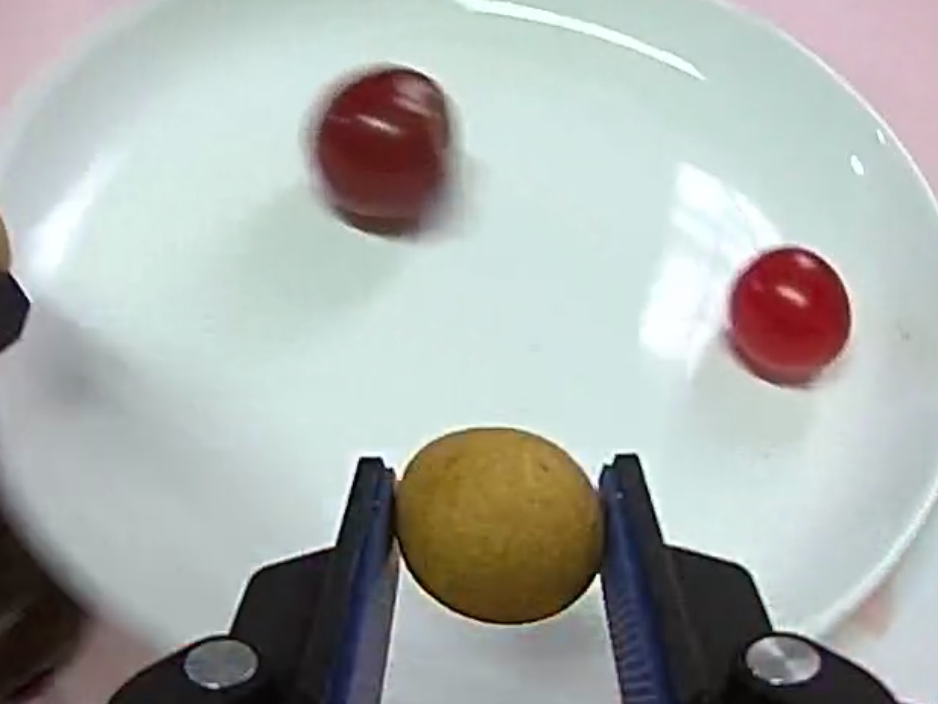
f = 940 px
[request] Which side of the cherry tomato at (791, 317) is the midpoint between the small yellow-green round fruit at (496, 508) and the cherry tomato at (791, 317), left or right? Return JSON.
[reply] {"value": "left"}
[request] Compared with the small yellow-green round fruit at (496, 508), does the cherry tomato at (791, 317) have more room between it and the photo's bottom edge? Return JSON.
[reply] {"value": "yes"}
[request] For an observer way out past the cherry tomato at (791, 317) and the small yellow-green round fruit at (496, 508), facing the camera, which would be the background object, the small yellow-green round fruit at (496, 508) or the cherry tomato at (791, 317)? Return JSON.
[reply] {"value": "the small yellow-green round fruit"}
